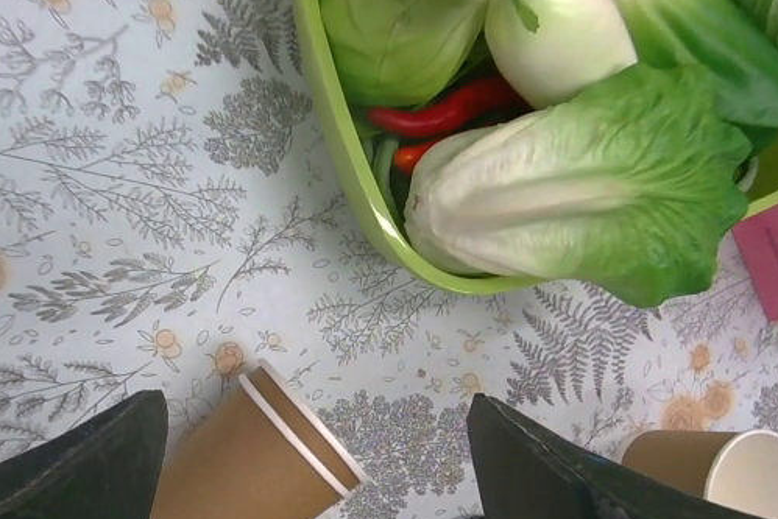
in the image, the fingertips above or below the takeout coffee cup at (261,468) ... above
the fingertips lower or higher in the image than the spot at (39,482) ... higher
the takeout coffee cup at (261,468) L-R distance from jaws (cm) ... left by 2.8
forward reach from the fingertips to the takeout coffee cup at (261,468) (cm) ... 5.5
